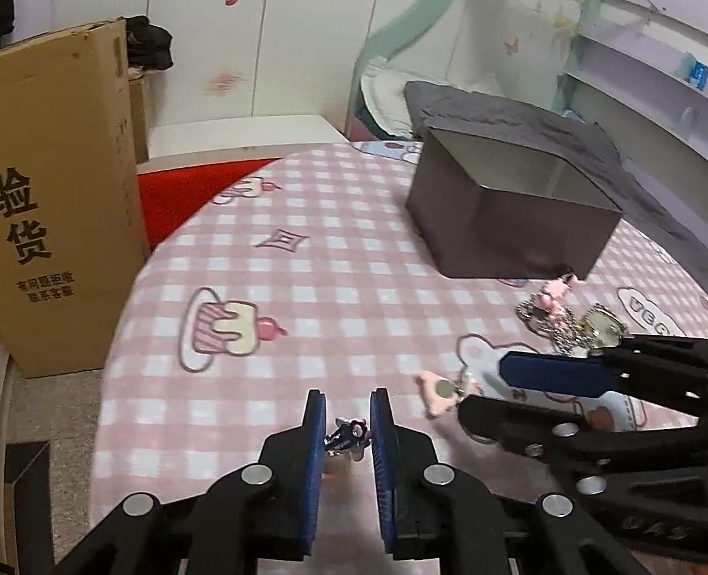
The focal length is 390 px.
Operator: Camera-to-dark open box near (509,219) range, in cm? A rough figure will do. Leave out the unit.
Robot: 22
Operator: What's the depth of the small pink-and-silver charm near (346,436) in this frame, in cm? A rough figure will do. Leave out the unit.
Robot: 12
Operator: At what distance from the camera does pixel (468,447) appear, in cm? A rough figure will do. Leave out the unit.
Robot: 16
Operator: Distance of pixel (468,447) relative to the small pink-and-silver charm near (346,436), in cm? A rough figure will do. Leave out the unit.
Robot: 7
